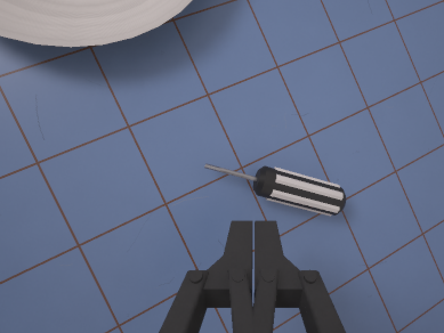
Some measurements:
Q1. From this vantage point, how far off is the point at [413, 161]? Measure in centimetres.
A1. Roughly 21.7 cm from the viewpoint.

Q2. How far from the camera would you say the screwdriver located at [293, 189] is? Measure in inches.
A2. Approximately 7.3 in.

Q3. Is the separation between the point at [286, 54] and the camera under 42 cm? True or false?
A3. True.

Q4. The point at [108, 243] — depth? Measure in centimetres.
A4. Depth: 19.5 cm.

